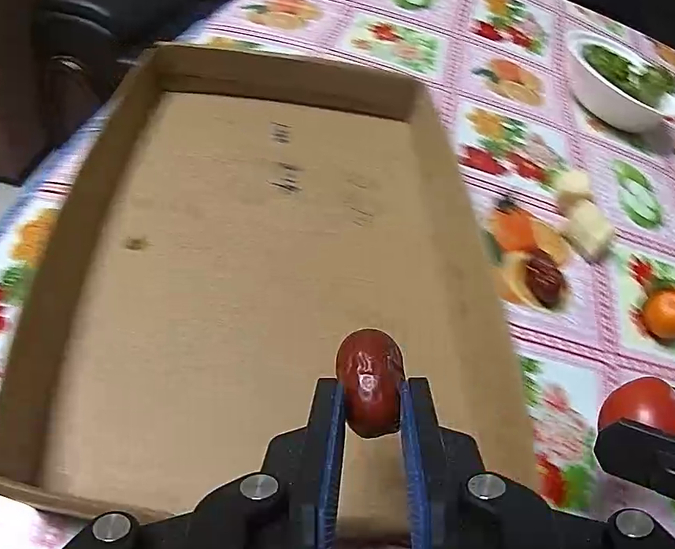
Prompt: From where this photo was taken, how far away is the spot at pixel (259, 228)?
Response: 26 cm.

Prompt: Find the distance between the spot at pixel (649, 79) and the camera.
Response: 40 cm.

Prompt: Identify whichever of the spot at pixel (506, 336) and the spot at pixel (39, 413) lies farther from the camera.
Response: The spot at pixel (506, 336).

Prompt: How far is the spot at pixel (658, 473) from me, looking through this camera?
Response: 11 cm.

Prompt: Tell me how far into the scene the spot at pixel (613, 78) sits, measured from the camera.
Response: 41 cm.

Prompt: Give me the range from the camera to the spot at pixel (182, 197).
Response: 27 cm.

Prompt: Find the distance between the spot at pixel (39, 413) and the spot at pixel (182, 197).
Response: 15 cm.

